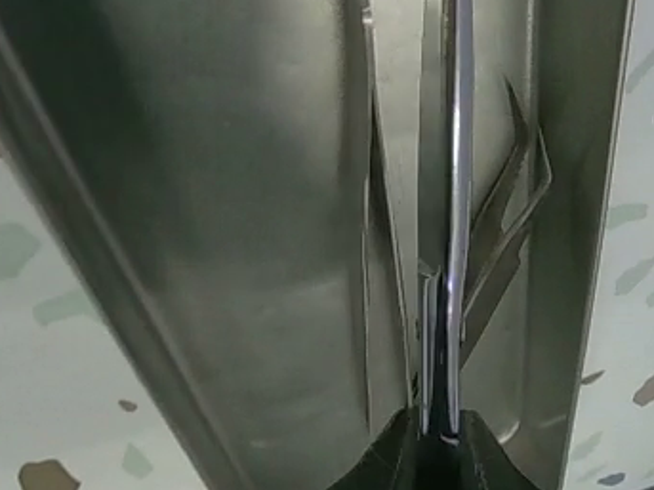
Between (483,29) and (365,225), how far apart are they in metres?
0.047

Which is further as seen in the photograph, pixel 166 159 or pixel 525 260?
pixel 525 260

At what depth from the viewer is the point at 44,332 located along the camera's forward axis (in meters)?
0.158

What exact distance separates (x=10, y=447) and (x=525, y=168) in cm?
13.1

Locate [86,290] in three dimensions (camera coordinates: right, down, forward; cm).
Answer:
(-4.5, 0.9, 15.1)

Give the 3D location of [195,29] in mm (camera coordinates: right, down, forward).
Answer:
(-20, -33, 126)

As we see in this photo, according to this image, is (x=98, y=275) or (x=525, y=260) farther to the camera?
(x=525, y=260)

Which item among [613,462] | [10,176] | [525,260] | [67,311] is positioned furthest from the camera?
[613,462]

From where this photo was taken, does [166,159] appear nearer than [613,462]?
Yes

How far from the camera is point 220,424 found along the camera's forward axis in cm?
19.2

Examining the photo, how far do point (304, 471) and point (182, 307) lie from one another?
0.079 metres

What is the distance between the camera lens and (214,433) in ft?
0.634

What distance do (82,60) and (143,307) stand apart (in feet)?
0.177

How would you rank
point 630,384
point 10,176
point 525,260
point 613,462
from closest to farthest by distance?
point 10,176, point 525,260, point 630,384, point 613,462

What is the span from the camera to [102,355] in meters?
0.166

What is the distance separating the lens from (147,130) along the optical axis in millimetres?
135

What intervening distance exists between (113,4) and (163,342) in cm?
7.3

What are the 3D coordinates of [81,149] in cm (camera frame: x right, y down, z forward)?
(-4.0, -1.5, 13.4)

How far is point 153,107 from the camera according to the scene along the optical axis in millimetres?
133

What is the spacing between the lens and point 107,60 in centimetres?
12.6

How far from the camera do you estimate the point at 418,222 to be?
0.531ft

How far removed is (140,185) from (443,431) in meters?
0.069

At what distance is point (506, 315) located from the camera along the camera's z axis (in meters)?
0.193
